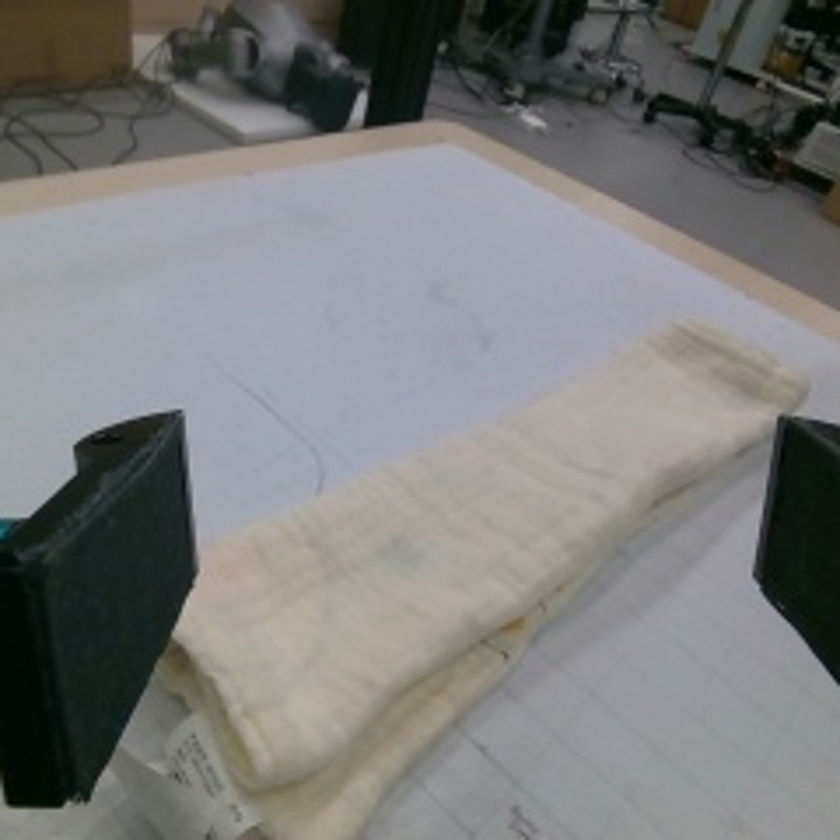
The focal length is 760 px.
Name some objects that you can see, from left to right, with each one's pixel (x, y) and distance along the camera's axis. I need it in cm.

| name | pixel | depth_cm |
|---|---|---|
| gray machine | [267, 47] | 232.4 |
| small black object | [320, 85] | 228.1 |
| folded cream cloth | [327, 642] | 20.0 |

